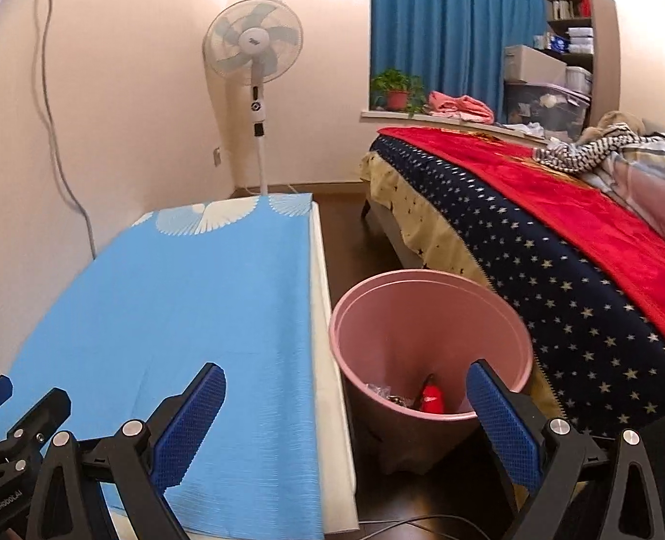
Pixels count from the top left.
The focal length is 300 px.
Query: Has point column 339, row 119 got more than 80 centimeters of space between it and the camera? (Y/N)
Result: Y
